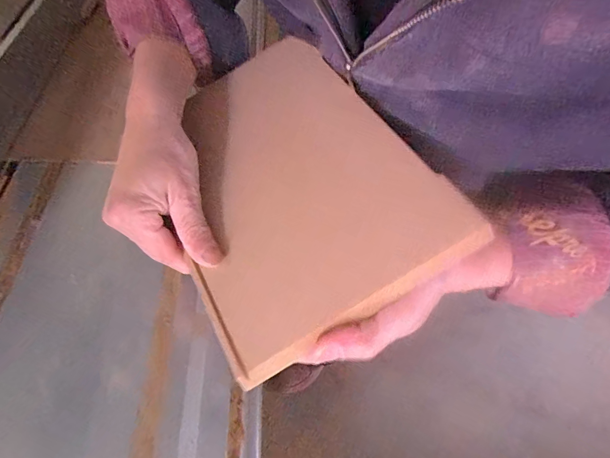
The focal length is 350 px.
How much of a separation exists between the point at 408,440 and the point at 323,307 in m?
1.102

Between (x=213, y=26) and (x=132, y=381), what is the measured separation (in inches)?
13.35

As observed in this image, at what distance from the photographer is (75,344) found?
1.071 ft

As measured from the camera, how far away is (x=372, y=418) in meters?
1.138

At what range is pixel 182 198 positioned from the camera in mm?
255

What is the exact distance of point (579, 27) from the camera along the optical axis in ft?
0.531

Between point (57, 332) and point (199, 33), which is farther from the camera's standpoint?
point (57, 332)

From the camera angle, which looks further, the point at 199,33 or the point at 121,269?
the point at 121,269

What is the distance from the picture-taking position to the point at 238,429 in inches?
12.51

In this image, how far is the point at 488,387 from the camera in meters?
1.258

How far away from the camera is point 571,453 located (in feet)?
3.850

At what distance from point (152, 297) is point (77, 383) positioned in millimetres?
101

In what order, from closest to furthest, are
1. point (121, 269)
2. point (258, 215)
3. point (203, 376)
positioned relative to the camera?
point (258, 215)
point (203, 376)
point (121, 269)

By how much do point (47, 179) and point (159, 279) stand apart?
0.214 metres

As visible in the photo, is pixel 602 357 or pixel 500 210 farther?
pixel 602 357

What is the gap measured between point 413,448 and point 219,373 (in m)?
1.027

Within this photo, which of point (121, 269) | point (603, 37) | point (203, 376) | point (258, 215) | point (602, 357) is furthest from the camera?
point (602, 357)

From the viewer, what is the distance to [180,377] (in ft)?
1.062

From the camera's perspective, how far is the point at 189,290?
36.7 centimetres

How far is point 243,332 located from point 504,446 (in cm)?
128.5

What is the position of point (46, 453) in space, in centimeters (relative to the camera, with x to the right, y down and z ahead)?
(-22.7, 19.7, 28.8)

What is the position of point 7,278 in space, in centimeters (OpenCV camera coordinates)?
(-32.1, 5.3, 34.7)

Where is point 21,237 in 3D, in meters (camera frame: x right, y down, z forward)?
(-0.330, 0.010, 0.375)
